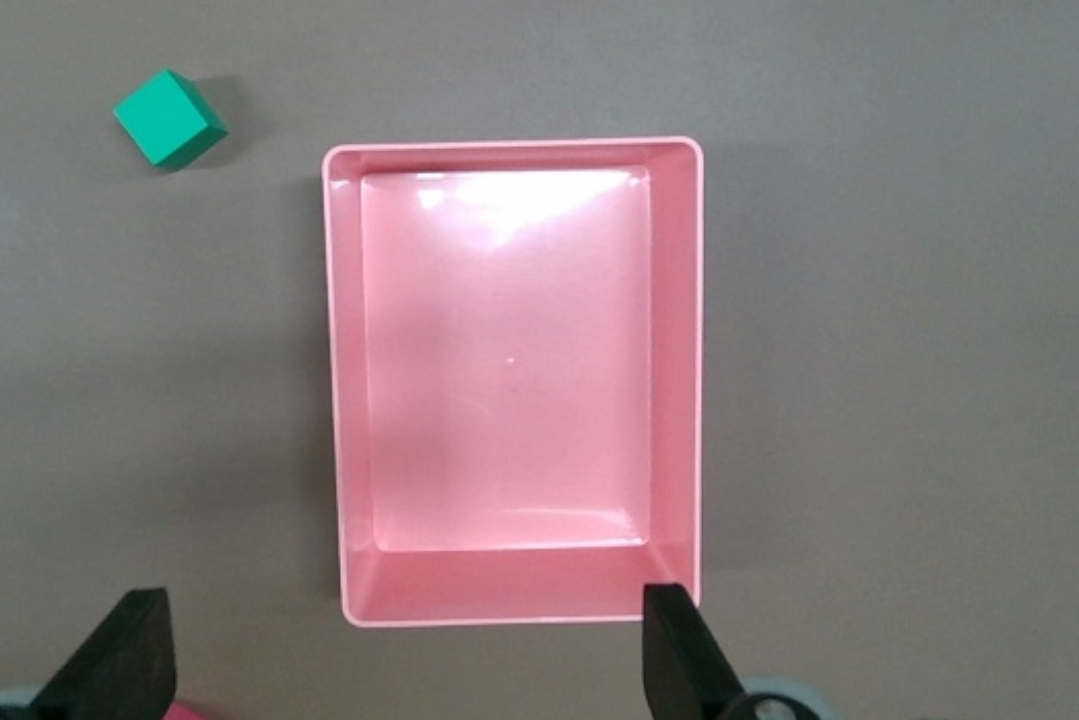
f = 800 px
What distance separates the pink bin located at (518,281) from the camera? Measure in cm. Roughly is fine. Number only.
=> 61
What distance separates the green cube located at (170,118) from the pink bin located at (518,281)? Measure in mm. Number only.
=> 275
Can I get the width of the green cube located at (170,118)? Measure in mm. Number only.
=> 56
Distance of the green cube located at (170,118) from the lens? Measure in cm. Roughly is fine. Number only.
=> 55
